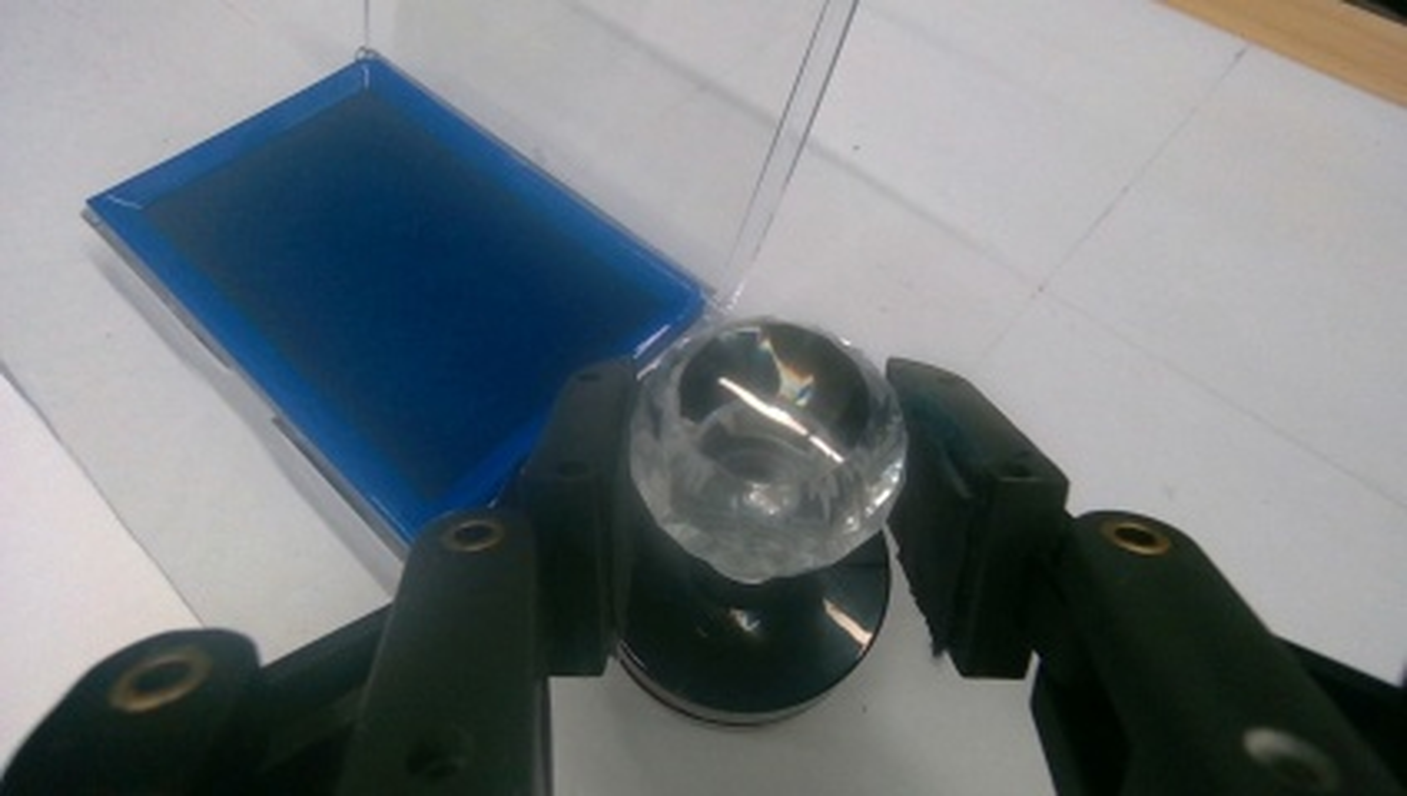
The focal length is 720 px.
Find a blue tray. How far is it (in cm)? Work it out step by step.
Position in the image: (406, 283)
Edges: (255, 387), (510, 149)
Size in pixels = √((510 - 255)² + (387 - 149)²) = 349 px
Actual size ≈ 8.4 cm
Depth = focal length · actual size / size in pixels = 720 · 8.4 / 349 = 17.3 cm
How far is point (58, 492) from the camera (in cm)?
15.3
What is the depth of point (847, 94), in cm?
22.9
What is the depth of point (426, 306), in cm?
16.3
